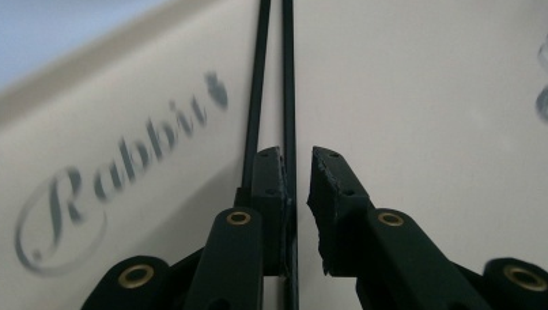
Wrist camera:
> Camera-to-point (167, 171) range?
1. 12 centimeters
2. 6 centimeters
1
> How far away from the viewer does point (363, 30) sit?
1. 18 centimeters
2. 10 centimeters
1
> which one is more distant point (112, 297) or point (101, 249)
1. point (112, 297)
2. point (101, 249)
2
